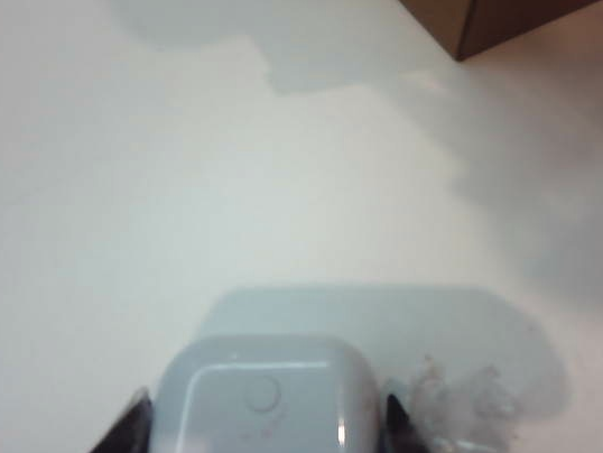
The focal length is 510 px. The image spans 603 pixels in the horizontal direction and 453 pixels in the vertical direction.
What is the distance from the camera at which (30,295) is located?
13.0cm

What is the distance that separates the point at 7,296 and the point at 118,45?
0.087m

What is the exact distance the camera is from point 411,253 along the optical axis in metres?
0.129

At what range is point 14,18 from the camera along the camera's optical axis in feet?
0.580

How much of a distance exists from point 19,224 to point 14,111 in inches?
1.61

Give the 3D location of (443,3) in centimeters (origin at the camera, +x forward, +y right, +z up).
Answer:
(14.9, 4.2, 6.6)

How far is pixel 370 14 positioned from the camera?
170 millimetres

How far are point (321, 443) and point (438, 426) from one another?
3.9 centimetres

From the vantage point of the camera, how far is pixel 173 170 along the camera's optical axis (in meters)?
0.145

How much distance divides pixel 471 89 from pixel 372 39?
0.036 metres

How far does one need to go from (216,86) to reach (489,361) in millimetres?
110

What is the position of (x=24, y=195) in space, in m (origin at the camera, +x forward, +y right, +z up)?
(0.143, -0.076, 0.009)

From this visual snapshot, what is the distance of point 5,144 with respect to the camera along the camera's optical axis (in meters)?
0.152

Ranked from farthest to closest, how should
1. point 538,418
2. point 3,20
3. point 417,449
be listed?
point 3,20 > point 538,418 > point 417,449

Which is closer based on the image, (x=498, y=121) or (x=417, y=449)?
(x=417, y=449)

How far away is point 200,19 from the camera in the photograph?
17.2 cm

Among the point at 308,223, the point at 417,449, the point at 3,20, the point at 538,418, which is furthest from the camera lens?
the point at 3,20

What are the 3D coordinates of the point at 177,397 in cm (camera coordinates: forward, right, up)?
(8.8, -2.1, -2.9)

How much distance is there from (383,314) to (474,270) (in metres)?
0.026

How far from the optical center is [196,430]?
8.5 centimetres

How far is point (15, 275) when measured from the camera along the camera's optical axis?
13.2 cm

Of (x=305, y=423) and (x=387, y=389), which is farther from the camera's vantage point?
(x=387, y=389)

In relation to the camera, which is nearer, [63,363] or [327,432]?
[327,432]
